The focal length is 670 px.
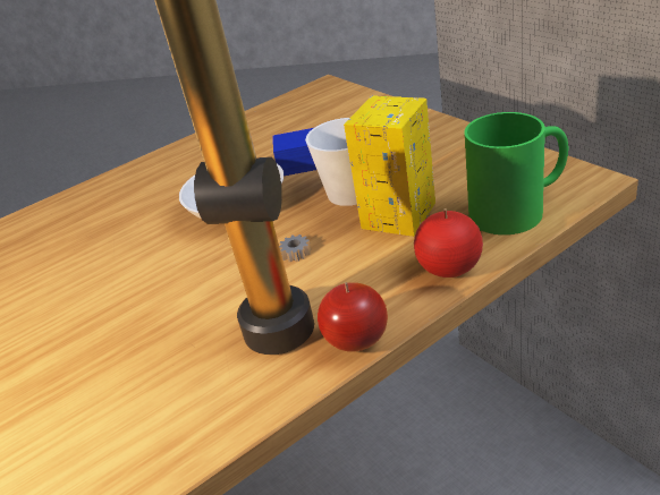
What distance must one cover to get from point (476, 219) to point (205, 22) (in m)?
0.379

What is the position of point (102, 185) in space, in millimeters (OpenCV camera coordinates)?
(-327, -90, 969)

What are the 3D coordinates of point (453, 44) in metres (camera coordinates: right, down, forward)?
(0.237, -0.391, 1.287)

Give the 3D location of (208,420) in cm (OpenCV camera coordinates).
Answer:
(-10.4, 14.8, 57.0)

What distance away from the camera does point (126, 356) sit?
25.80 inches

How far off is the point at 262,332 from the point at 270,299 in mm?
31

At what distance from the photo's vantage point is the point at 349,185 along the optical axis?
31.11 inches

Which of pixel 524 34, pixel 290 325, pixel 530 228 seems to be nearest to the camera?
pixel 290 325

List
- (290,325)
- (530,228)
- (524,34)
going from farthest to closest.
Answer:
(524,34), (530,228), (290,325)

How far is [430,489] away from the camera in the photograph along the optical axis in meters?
1.450

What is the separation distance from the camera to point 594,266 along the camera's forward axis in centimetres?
125.6

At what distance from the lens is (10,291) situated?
783mm

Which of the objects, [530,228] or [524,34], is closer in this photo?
[530,228]

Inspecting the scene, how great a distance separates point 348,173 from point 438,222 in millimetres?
170

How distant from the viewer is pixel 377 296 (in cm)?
59.0

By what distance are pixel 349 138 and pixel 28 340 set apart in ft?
1.299

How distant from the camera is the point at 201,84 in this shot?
0.481 meters

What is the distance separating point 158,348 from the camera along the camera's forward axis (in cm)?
65.7

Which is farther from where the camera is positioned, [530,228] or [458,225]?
[530,228]

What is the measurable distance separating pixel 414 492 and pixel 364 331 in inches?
39.55

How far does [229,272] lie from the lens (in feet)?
2.431

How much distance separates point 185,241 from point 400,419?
979 millimetres
